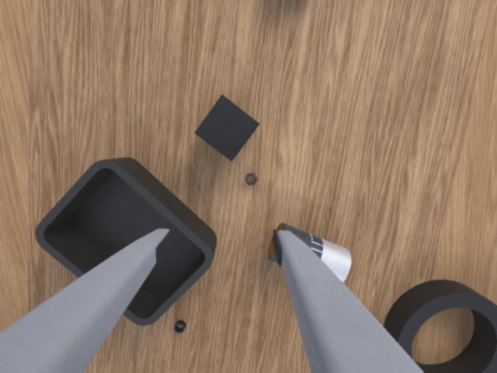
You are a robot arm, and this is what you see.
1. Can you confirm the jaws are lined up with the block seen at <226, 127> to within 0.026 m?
No
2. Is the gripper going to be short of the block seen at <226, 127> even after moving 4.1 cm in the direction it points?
Yes
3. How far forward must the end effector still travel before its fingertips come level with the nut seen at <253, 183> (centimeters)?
10.1 cm
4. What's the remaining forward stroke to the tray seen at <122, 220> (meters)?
0.100 m
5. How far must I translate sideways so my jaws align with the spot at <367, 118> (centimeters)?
11.5 cm right
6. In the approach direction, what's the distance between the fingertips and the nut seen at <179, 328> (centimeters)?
9.9 cm
